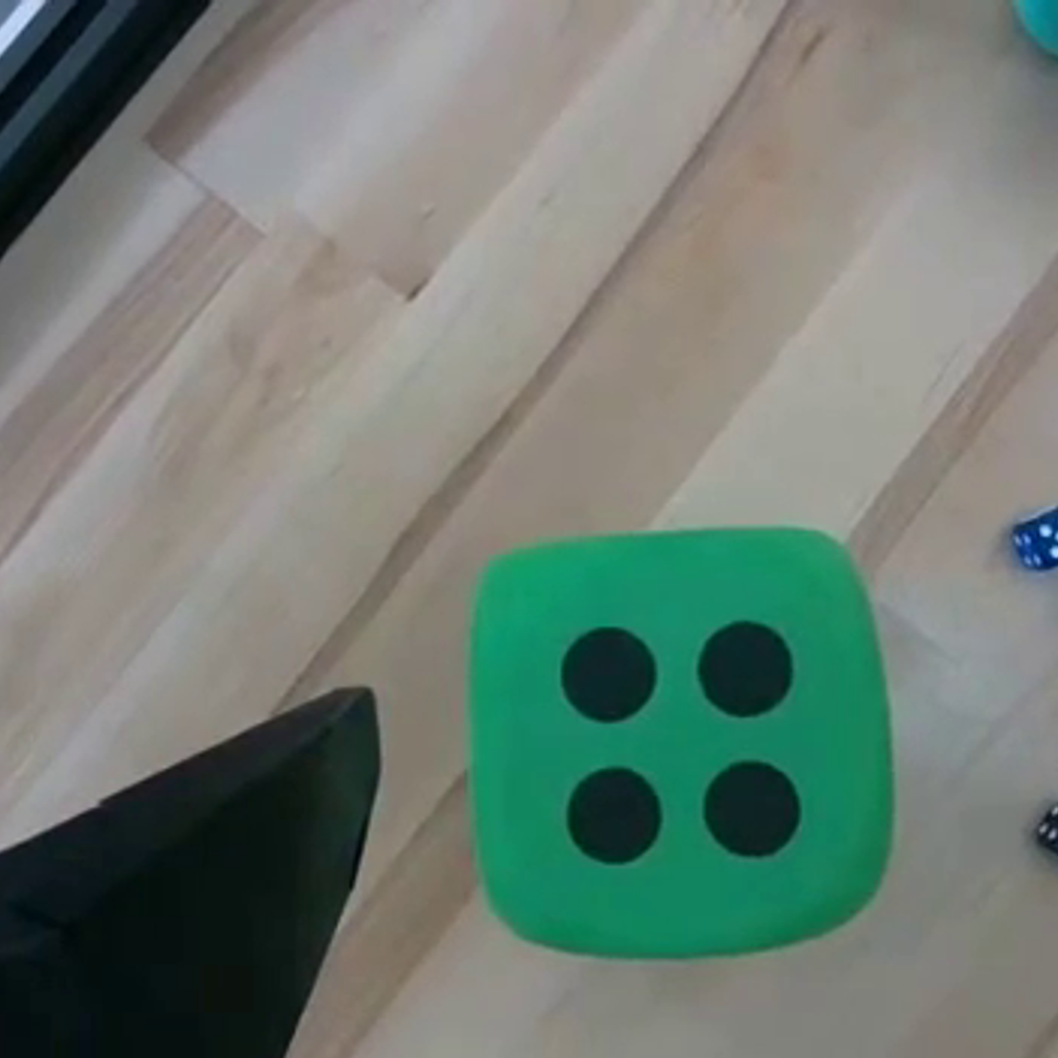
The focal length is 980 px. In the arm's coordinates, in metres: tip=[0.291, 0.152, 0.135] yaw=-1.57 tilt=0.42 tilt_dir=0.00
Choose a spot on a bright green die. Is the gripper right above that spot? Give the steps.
Bright green die: pixel (679, 739)
Going straight down, the gripper lands at: (698, 682)
Offset right in the image ≈ -0.003 m
Offset up in the image ≈ -0.010 m
Image right, in the arm's axes = (cos(yaw), sin(yaw)) = (cos(-1.57), sin(-1.57)) = (0.001, -1.000)
Image up, in the arm's axes = (-sin(yaw), cos(yaw)) = (1.000, 0.001)
Move = offset right * image right + offset up * image up = -0.003 * (0.001, -1.000) + (-0.010) * (1.000, 0.001) = (-0.010, 0.003) m
Target = tip + move = (0.291, 0.152) + (-0.010, 0.003) = (0.281, 0.155) m
Distance to move = sqrt((-0.010)^2 + 0.003^2) = 0.010 m
Lined up (within 0.02 m)? 0.010 < 0.02, so yes
